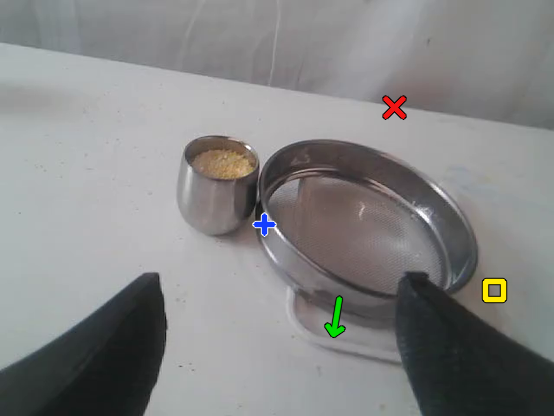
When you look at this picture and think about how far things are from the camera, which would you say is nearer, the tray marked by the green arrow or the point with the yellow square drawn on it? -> Should be the tray marked by the green arrow.
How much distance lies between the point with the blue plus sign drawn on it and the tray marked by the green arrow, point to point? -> Close to 4.1 inches.
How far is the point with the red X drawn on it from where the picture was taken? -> It's roughly 27.9 inches from the lens.
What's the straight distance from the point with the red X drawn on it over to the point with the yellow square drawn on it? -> ~14.7 inches
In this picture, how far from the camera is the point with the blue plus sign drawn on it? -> Looks like 14.2 inches.
